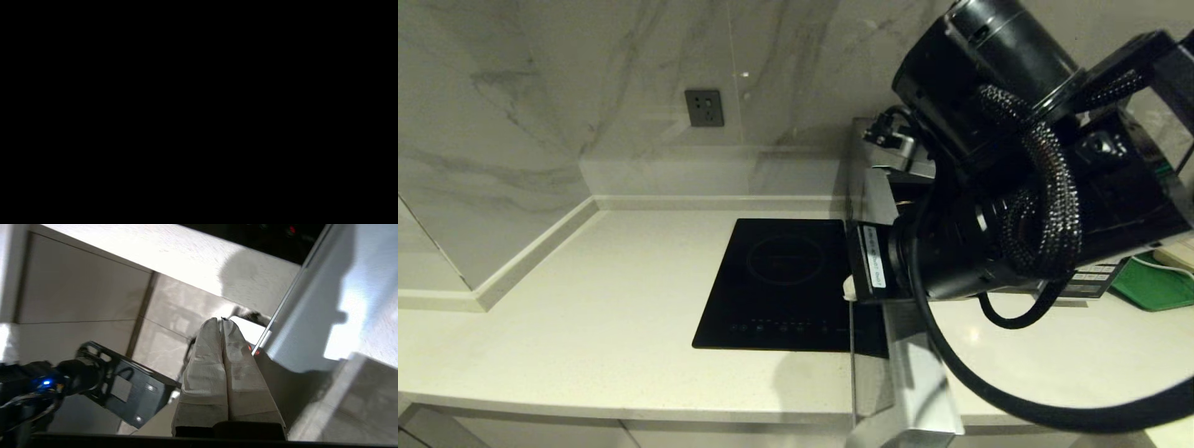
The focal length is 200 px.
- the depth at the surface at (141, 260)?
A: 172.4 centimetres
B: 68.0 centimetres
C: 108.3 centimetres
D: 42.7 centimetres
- D
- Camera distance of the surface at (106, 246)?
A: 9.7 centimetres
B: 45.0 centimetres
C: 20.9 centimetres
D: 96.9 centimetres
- B
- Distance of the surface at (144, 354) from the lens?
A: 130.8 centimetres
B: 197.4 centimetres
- A
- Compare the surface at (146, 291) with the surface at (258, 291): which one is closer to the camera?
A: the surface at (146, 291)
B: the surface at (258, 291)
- B
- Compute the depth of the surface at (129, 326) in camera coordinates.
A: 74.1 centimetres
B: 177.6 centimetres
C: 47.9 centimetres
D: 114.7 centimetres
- D
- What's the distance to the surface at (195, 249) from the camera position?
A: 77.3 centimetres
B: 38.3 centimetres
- B
